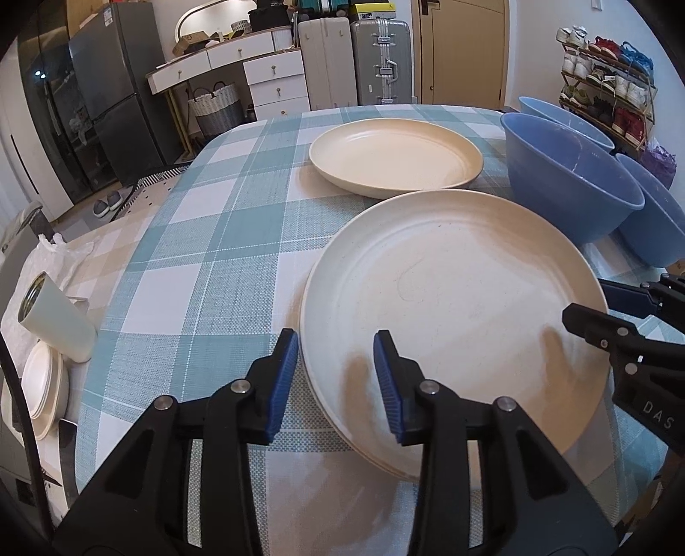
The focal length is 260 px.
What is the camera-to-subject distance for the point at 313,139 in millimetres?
447

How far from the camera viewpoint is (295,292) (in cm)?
22.0

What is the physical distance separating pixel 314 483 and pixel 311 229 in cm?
23.4

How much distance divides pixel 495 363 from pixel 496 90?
113.88 inches

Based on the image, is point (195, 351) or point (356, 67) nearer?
point (195, 351)

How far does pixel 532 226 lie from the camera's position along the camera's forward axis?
0.193 metres

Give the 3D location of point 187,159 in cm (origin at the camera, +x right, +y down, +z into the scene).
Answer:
(-138.1, -103.7, 201.8)

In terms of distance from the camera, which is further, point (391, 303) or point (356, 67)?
point (356, 67)

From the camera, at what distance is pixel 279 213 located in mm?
299

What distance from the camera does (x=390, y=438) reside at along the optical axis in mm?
122

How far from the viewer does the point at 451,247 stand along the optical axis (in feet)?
0.711

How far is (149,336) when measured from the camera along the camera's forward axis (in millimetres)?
202

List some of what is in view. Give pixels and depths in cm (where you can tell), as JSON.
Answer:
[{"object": "white cup", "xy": [56, 321]}, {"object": "crumpled plastic bag", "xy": [56, 257]}, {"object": "table", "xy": [206, 265], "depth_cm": 25.6}, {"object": "large cream plate", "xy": [454, 308], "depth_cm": 18.4}]

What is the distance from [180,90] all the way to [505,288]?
2.837m

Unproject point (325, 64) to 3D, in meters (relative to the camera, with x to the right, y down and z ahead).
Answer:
(-0.056, -1.400, 1.379)

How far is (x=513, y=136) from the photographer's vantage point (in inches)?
7.86

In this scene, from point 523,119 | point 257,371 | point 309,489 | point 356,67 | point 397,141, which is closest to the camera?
point 257,371

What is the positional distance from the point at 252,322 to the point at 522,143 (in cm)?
31.0
